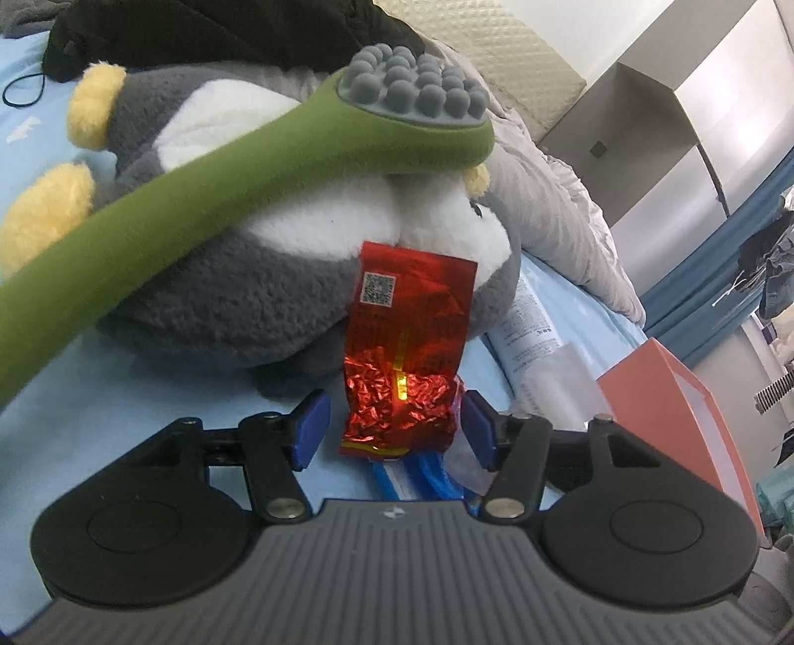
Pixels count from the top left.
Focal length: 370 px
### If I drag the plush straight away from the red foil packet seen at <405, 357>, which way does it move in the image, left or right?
left

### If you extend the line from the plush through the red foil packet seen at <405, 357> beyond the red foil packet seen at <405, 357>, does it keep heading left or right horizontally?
right

